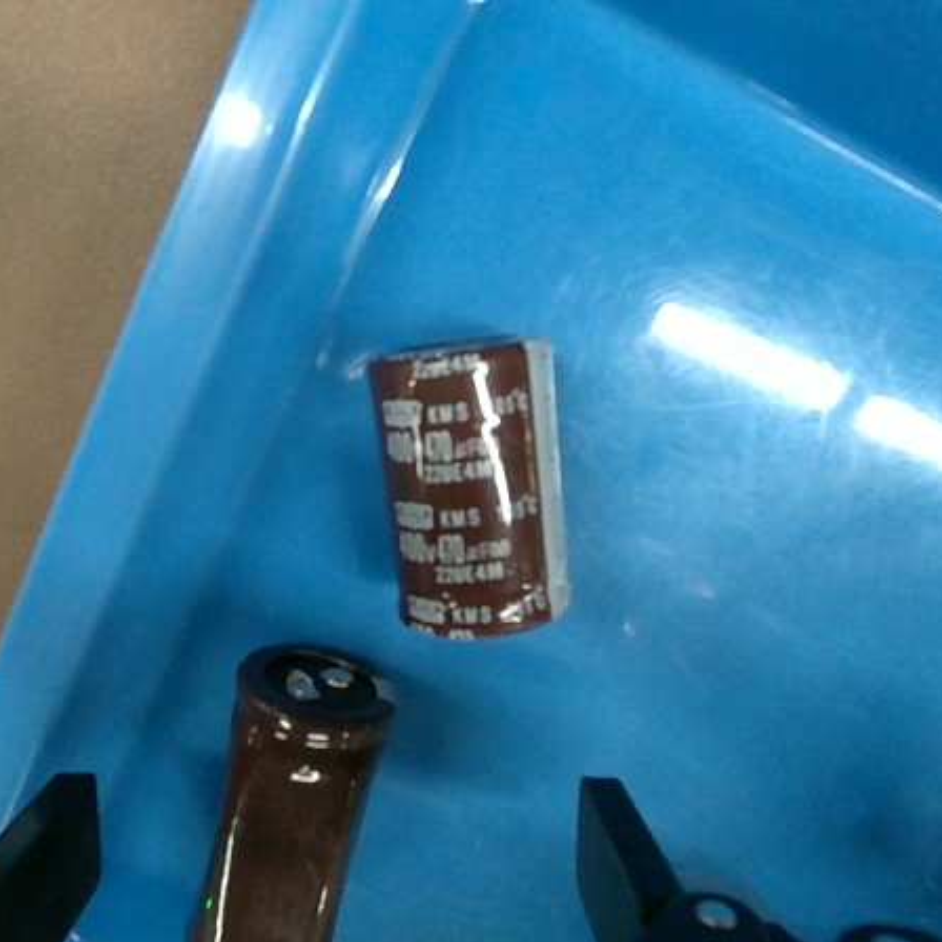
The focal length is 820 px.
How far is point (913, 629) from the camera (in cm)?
15.8
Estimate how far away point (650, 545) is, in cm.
15.5
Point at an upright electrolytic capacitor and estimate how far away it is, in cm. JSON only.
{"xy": [293, 840], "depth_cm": 14.2}
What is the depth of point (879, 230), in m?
0.140
